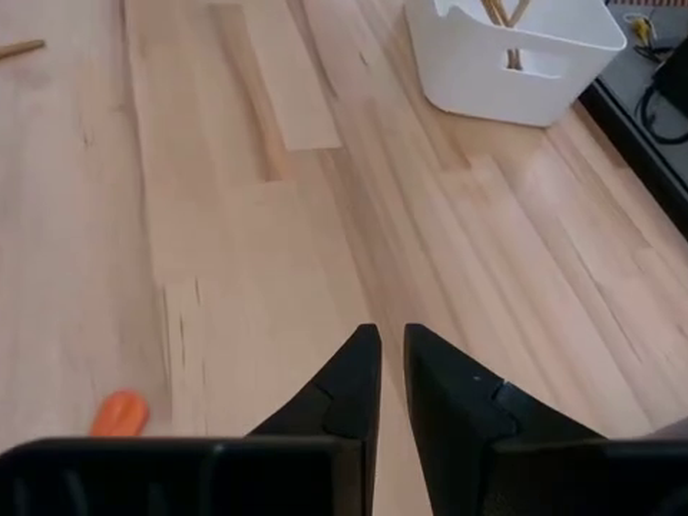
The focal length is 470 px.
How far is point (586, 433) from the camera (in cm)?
6.1
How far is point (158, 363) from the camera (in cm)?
22.6
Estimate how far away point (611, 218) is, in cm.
35.8
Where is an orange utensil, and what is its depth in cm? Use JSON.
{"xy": [122, 414], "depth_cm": 20.8}
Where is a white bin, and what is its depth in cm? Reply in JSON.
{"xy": [502, 98], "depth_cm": 36.8}
